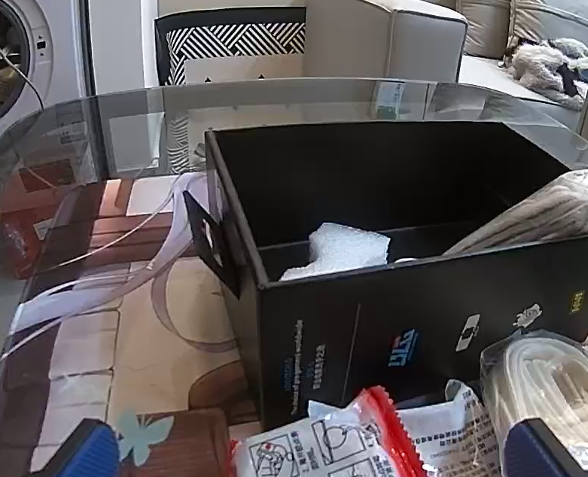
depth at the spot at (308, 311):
13 centimetres
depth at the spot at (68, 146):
40 centimetres
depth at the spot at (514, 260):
15 centimetres
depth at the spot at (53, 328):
20 centimetres
